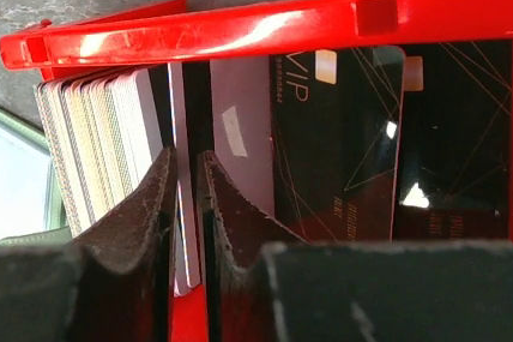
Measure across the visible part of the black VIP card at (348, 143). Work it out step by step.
Physical span ~ 4.5 cm
Edges: (273, 143), (397, 143)
Apparent span = 397 - 273 = 124 px
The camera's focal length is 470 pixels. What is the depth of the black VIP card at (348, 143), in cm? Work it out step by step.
Depth = focal length * physical span / apparent span = 470 * 4.5 / 124 = 17.1 cm
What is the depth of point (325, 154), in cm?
17.1
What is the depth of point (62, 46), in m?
0.135
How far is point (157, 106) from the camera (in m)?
0.156
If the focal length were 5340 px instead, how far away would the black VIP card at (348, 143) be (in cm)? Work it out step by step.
Depth = focal length * physical span / apparent span = 5340 * 4.5 / 124 = 193.8 cm
